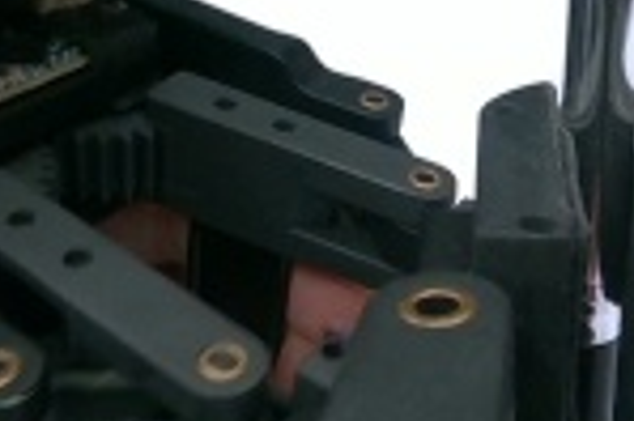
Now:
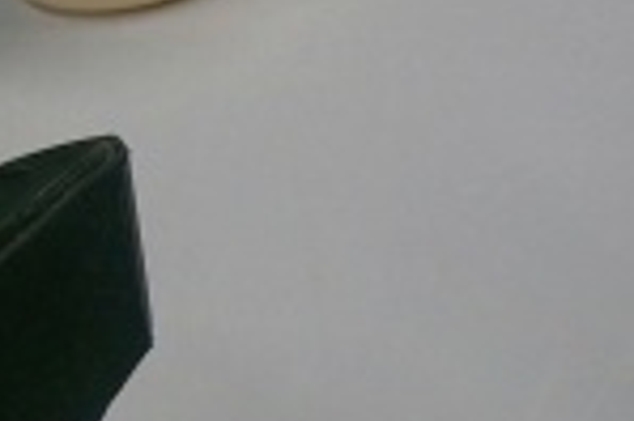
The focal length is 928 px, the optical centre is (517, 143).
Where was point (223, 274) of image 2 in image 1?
out of view
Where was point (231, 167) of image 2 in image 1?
out of view
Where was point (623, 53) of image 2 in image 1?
out of view
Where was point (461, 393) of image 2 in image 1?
out of view
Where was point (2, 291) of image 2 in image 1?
on the gripper
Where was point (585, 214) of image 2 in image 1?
out of view
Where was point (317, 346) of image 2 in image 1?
out of view
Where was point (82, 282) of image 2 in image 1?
on the gripper
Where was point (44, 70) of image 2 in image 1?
out of view
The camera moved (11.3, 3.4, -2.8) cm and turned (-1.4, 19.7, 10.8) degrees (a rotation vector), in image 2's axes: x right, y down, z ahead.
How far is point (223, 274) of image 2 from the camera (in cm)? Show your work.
In image 1: out of view, so can't triangulate
Depth ~ 25.0 cm
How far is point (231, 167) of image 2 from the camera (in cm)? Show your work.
In image 1: out of view, so can't triangulate
Depth ~ 28.7 cm
